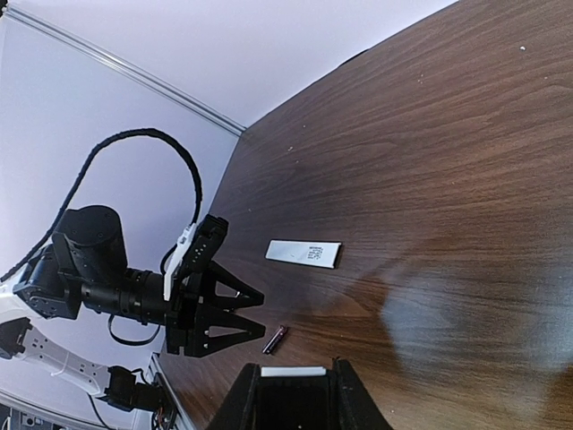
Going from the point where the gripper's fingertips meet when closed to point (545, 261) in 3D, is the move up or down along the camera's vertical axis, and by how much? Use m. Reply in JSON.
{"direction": "up", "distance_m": 0.023}

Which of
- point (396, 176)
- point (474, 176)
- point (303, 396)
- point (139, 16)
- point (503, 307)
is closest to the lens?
point (303, 396)

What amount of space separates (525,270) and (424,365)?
10.1 cm

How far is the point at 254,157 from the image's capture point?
2.281 ft

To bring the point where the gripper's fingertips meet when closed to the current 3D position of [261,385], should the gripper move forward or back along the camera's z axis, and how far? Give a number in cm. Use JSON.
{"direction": "back", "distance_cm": 1.7}

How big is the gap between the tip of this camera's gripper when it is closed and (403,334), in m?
0.163

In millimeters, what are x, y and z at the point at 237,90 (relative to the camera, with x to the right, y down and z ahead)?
(-141, -323, 754)

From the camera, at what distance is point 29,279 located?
0.239 metres

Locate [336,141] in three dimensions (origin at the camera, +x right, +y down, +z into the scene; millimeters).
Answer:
(66, -104, 433)

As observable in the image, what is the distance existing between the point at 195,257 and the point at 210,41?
0.555 meters

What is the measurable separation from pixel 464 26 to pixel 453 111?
14.8 cm

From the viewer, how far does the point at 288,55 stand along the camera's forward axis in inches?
22.97

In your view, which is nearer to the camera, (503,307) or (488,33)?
(503,307)

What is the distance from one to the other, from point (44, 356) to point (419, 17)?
849 mm

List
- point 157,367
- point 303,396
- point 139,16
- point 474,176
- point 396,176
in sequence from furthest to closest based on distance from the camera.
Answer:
point 157,367, point 139,16, point 396,176, point 474,176, point 303,396

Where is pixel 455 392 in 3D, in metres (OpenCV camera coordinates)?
(0.114, 0.124, 0.164)

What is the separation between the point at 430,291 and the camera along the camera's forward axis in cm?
22.0

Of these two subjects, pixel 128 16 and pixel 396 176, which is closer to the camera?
pixel 396 176

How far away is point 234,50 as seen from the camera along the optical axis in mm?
614

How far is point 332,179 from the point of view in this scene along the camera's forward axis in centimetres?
39.9

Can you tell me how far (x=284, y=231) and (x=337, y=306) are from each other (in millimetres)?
173

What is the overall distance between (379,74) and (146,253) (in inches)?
28.30

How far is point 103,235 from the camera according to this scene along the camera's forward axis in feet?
0.772

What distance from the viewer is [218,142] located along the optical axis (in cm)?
91.9

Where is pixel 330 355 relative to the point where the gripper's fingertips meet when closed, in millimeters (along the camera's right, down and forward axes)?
(37, 83, 179)

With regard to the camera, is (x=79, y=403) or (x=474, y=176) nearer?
(x=474, y=176)

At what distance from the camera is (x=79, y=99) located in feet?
2.229
